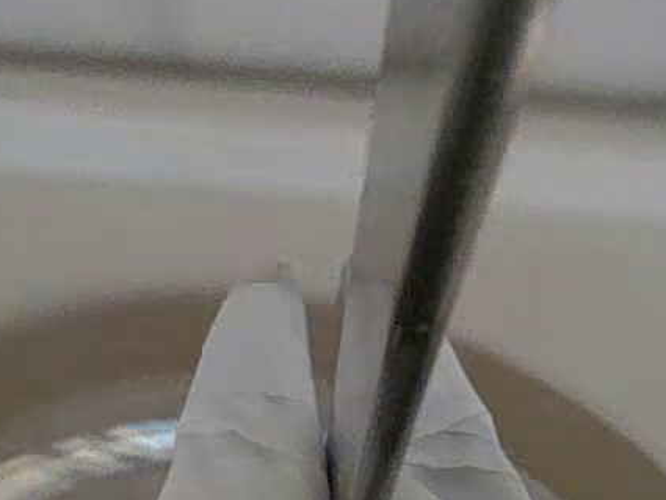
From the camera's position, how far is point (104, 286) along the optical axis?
0.292 m

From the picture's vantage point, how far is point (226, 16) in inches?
12.03

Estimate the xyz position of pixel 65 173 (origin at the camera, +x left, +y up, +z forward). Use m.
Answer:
(0.084, 0.024, 0.312)

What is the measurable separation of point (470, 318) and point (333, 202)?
57 mm

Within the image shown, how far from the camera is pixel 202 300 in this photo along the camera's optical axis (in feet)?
0.964

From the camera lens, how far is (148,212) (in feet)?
1.012

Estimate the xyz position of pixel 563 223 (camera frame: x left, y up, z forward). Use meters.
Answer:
(-0.068, 0.007, 0.318)

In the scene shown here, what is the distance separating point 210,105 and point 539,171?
0.334 feet

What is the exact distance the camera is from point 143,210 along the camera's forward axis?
30.9cm

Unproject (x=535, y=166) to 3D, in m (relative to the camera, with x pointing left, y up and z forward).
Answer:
(-0.060, 0.024, 0.320)

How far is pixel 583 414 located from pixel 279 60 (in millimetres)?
138

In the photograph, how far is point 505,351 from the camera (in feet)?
0.953

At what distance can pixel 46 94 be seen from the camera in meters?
0.310

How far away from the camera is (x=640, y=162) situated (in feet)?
1.036

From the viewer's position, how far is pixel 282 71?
323 millimetres
